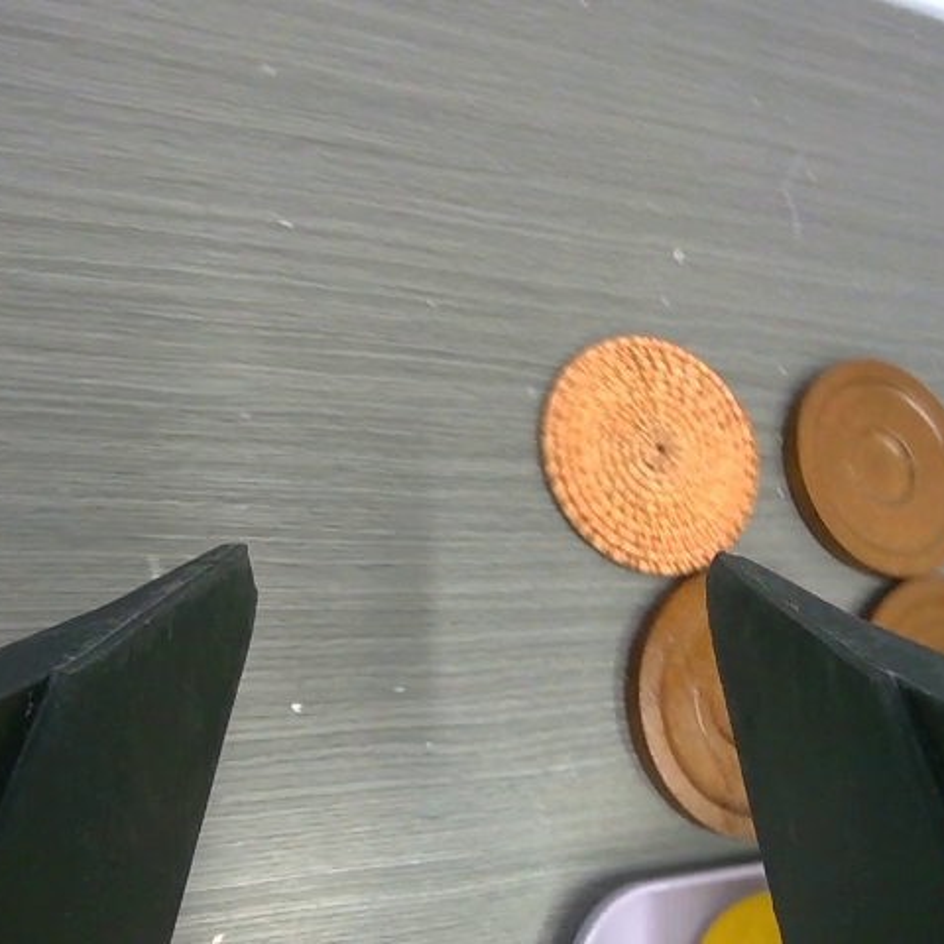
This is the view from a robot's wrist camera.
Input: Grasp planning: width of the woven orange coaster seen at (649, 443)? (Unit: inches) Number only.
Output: 4.2
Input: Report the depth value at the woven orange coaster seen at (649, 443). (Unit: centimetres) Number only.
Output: 33.4
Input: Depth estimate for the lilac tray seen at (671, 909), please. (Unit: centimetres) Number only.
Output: 28.8
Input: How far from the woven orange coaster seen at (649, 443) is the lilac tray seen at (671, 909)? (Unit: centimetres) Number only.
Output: 18.3
